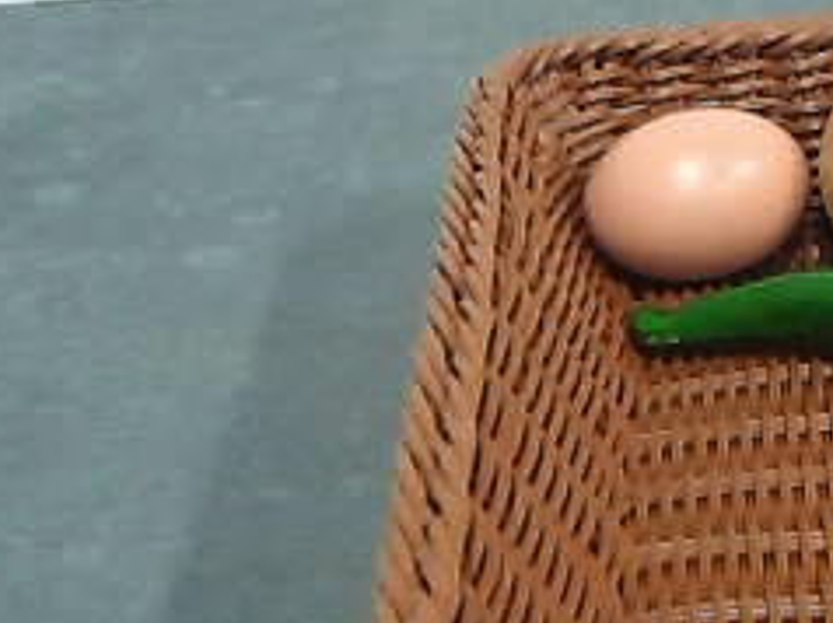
Is the pale pink egg-like fruit @ (701,194) too wide to fit between gripper fingers opened all the way to 0.09 m?
=> No.
Camera stays still; the pale pink egg-like fruit @ (701,194) moves. Right or left to be horizontally centred?
=> left
